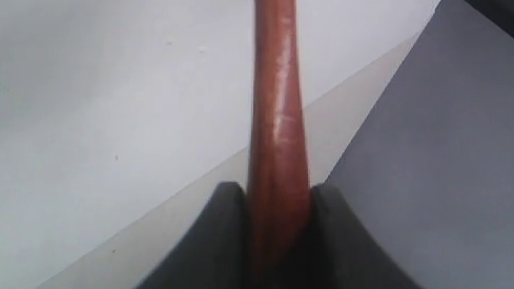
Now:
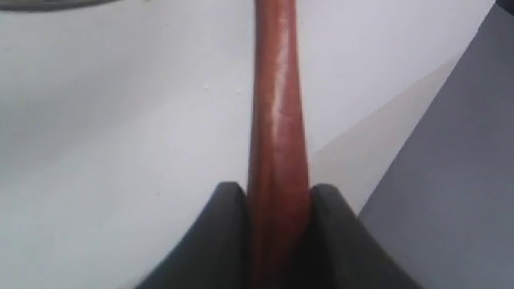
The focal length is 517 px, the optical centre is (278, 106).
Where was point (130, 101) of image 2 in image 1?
[91, 50]
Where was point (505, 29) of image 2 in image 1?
[456, 14]
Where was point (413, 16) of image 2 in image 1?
out of view
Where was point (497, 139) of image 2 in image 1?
[447, 121]
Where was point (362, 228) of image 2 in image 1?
on the gripper
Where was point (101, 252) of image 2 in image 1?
[56, 217]
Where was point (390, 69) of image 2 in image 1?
[351, 42]
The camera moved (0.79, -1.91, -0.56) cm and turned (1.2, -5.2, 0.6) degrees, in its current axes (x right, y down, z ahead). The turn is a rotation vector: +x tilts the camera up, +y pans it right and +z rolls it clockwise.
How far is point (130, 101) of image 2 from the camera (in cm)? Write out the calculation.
Same point in image 1: (91, 50)
Lens distortion: small
With the camera's turn undone = (91, 50) rotated by (-1.2, 5.2, -0.6) degrees = (142, 64)
Shift in y = 64 - 101 = -37 px
Pixels from centre = 64 - 106 = -42 px
Depth = (focal length * move down - pixels from centre * move ahead) / shift = (517 * (-1.91) - (-42) * (-0.56)) / (-37) = (-987.47 - 23.52) / (-37) = -1010.99 / (-37) = 27.3 cm
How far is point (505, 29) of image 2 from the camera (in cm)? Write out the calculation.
Same point in image 1: (456, 14)
Lens distortion: small
With the camera's turn undone = (456, 14) rotated by (-1.2, 5.2, -0.6) degrees = (509, 20)
Shift in y = 20 - 29 = -9 px, too small to triangulate
Estimated depth ≈ 107.9 cm
